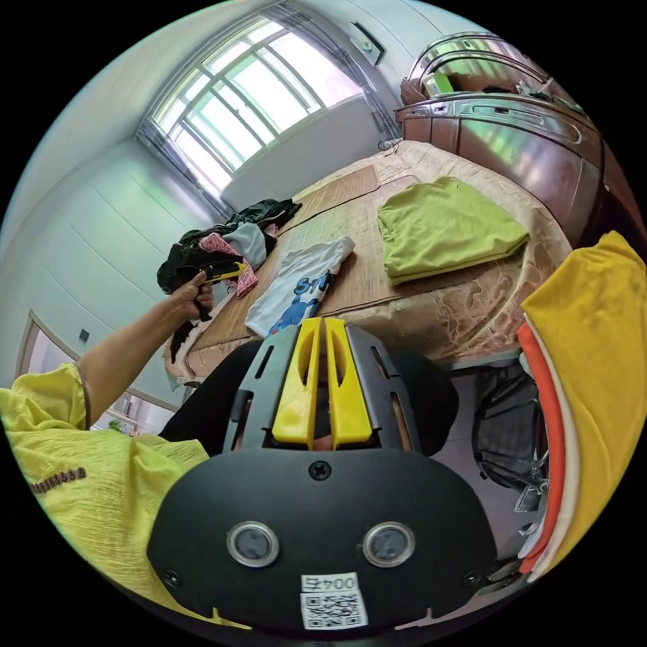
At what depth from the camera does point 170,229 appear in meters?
1.881

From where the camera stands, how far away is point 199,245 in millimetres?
916

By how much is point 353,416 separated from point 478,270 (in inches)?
16.08

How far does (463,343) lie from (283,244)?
97.2cm

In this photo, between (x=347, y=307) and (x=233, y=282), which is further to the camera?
(x=233, y=282)

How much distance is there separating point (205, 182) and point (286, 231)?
2642mm

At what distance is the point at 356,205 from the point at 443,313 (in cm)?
72.3

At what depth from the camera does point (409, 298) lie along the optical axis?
1.211ft

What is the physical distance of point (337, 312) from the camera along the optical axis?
18.05 inches

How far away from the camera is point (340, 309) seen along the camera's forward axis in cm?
45.6

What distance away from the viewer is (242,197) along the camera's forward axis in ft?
7.753

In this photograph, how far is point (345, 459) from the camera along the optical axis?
48mm

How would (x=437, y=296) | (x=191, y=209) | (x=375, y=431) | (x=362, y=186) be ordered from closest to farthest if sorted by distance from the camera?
(x=375, y=431) → (x=437, y=296) → (x=362, y=186) → (x=191, y=209)

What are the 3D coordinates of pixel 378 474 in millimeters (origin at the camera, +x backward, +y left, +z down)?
(-44, -15, 42)

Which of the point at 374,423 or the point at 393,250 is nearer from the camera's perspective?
the point at 374,423

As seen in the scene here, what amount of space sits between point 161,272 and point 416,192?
1.408 meters

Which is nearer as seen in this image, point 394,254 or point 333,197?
point 394,254

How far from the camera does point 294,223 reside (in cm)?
108.7

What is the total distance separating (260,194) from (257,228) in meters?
2.010

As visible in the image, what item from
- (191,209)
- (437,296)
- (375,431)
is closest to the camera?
(375,431)

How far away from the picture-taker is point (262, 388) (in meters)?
0.075

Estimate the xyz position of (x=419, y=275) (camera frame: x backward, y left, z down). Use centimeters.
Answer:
(-35.5, -19.4, -11.3)

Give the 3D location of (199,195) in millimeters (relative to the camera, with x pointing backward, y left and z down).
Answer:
(-2163, 2029, -2164)
